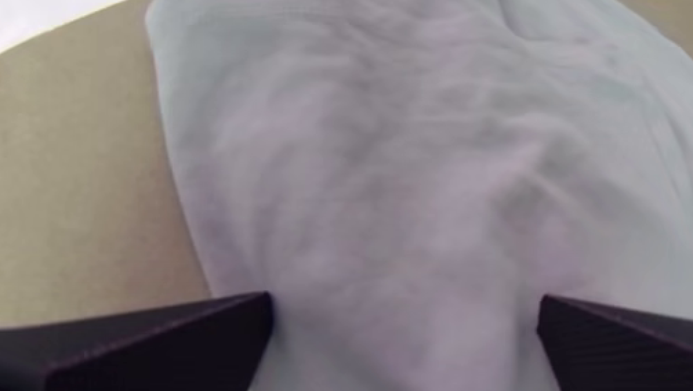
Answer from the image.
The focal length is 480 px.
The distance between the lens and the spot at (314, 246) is 5 inches.
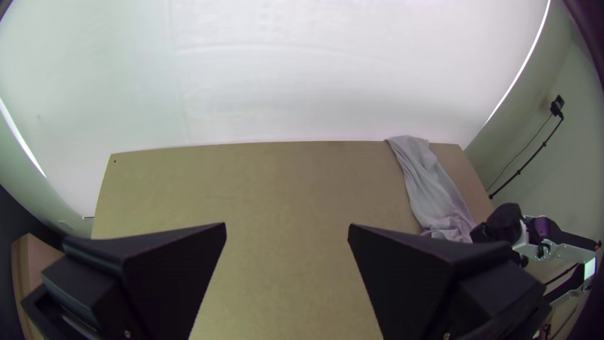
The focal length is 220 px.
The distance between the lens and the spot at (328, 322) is 12 inches.
